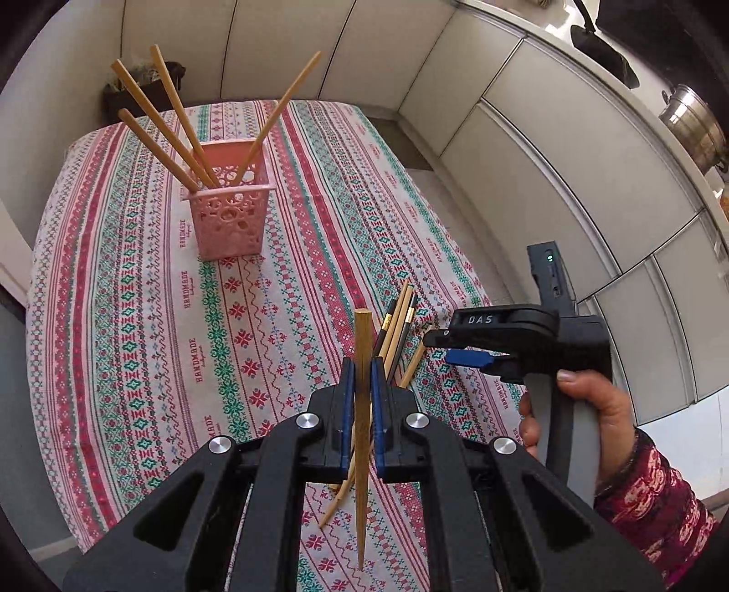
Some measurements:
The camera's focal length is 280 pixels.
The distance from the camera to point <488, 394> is 0.303 m.
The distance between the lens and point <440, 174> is 1.048 m.
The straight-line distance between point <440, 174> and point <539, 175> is 0.466 m.
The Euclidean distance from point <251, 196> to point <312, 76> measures 1.006 m.
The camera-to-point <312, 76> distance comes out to 0.828 m.
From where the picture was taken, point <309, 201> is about 0.342 m away.
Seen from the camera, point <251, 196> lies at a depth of 0.204 m.
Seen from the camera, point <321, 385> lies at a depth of 0.246 m.
